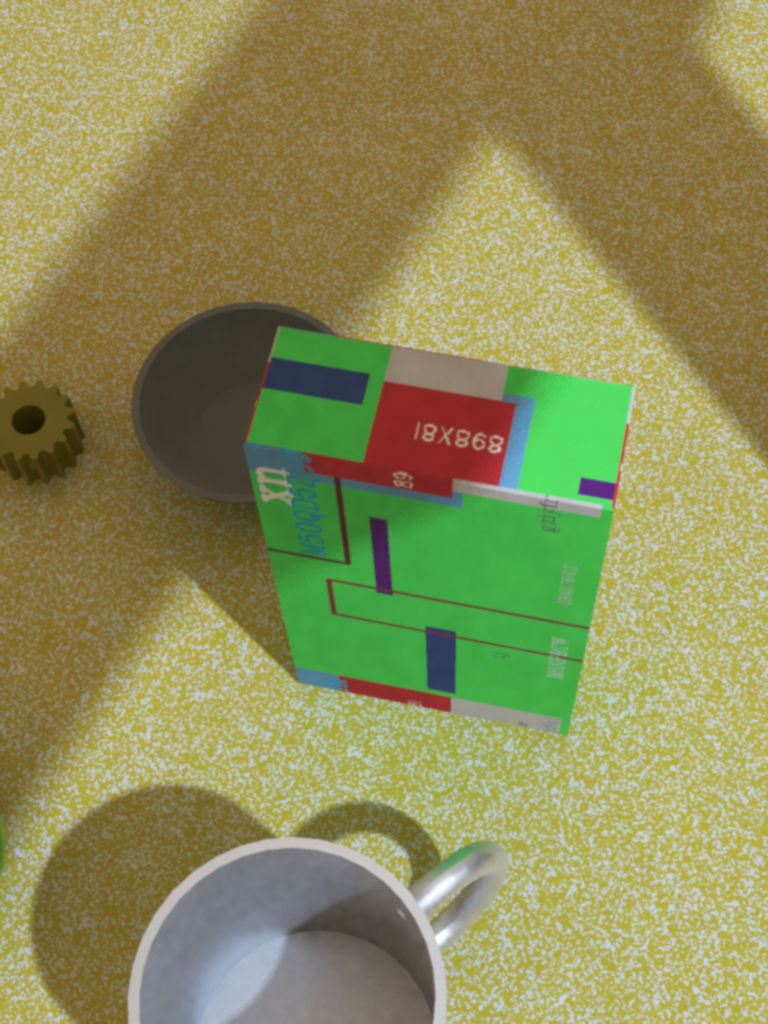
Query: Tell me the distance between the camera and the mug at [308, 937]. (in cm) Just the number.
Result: 54.2
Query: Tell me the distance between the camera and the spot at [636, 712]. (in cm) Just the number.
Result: 57.8
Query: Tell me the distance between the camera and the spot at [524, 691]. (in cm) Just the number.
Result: 54.4
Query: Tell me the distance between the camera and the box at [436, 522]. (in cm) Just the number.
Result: 44.3
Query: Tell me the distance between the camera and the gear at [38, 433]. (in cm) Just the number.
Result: 61.5
